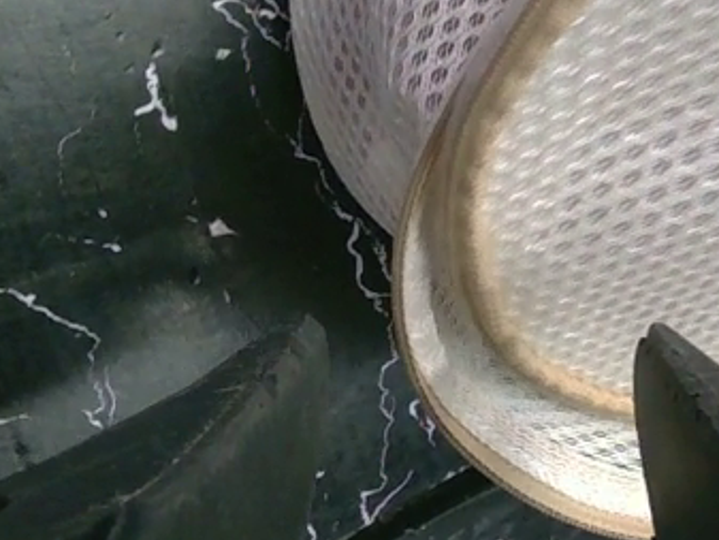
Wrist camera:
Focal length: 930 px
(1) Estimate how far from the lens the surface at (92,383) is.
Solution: The picture puts the surface at (92,383) at a depth of 230 millimetres.
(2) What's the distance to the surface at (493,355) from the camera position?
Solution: Seen from the camera, the surface at (493,355) lies at a depth of 158 millimetres.
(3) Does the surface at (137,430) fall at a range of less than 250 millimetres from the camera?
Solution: Yes.
